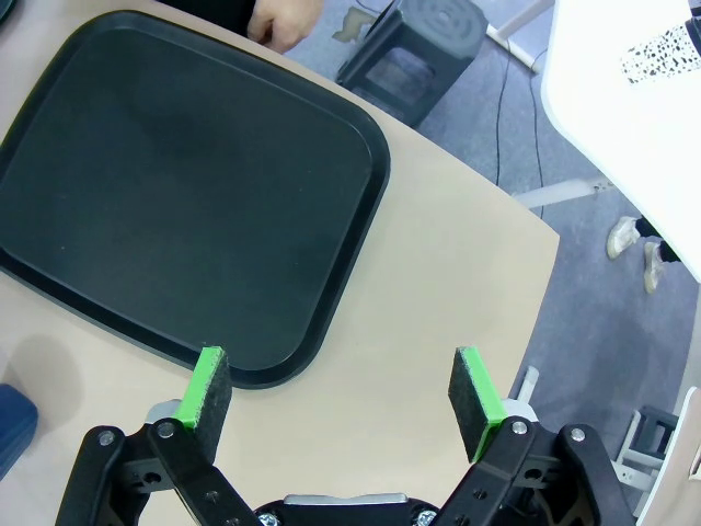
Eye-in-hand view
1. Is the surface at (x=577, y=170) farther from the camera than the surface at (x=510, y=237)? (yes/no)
Yes
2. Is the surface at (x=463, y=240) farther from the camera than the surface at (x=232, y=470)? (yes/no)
Yes
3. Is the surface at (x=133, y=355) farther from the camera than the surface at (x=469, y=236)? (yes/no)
No
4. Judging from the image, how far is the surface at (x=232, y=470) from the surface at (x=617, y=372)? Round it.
~79 inches
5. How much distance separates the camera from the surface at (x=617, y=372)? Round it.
~65 inches
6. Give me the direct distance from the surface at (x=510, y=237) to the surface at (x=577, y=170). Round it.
~61 inches
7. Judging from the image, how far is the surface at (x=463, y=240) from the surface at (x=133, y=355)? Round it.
~13 inches
